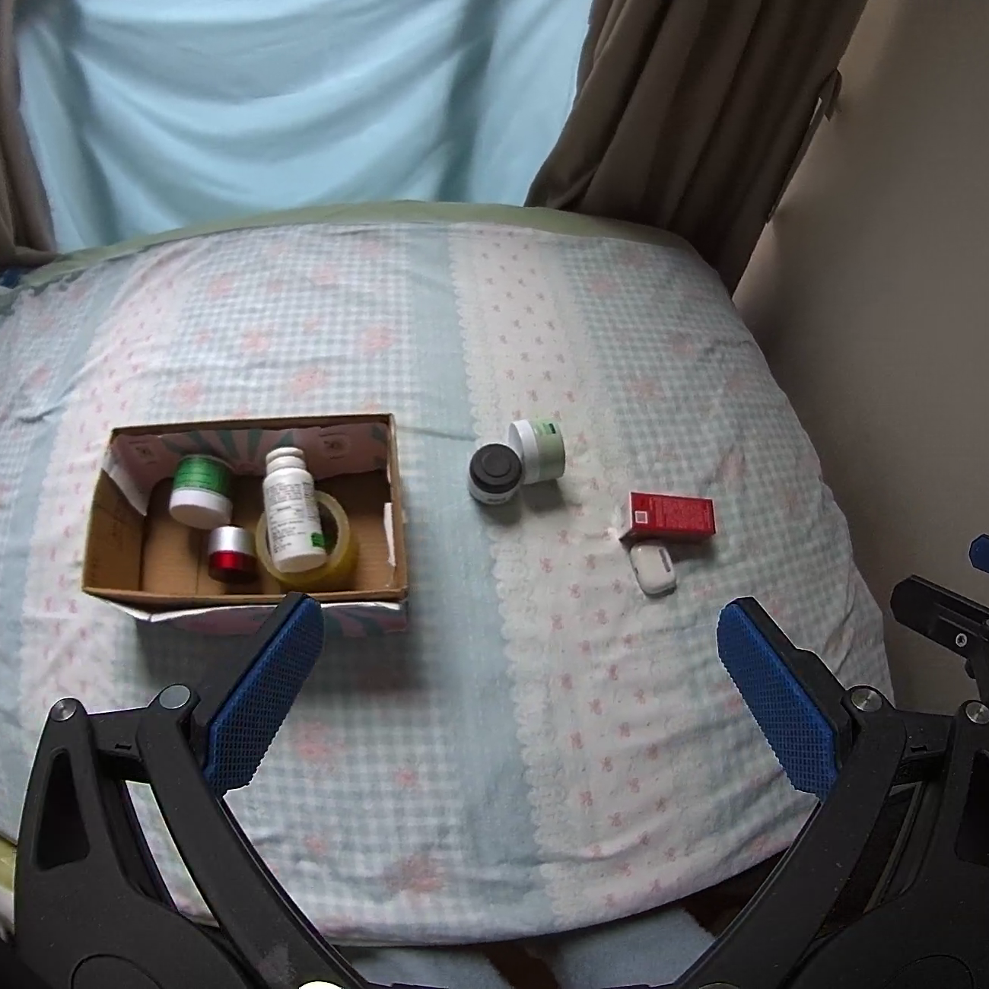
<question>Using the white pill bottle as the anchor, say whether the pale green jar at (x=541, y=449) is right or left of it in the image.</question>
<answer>right</answer>
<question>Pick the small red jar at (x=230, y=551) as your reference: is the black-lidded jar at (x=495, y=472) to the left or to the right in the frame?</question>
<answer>right</answer>
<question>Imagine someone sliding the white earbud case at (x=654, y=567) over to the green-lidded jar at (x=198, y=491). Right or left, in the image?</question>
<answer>left</answer>
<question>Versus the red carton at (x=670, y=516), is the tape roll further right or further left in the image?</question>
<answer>left</answer>
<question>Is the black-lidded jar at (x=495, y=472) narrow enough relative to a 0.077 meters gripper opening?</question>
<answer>Yes.</answer>
